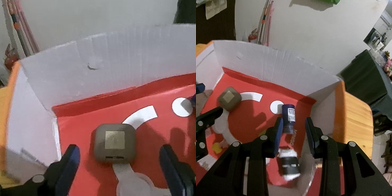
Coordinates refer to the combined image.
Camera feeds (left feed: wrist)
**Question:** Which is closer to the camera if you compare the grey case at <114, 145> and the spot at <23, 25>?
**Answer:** The nearer one is the grey case at <114, 145>.

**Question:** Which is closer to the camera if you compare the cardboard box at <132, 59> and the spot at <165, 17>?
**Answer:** The nearer one is the cardboard box at <132, 59>.

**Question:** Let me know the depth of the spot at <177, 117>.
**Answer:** Depth: 20.7 centimetres.

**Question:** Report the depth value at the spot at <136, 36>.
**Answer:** It's roughly 16.4 centimetres from the lens.

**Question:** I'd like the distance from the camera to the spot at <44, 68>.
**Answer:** Around 16.8 centimetres.

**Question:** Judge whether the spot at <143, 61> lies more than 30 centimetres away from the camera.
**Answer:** No

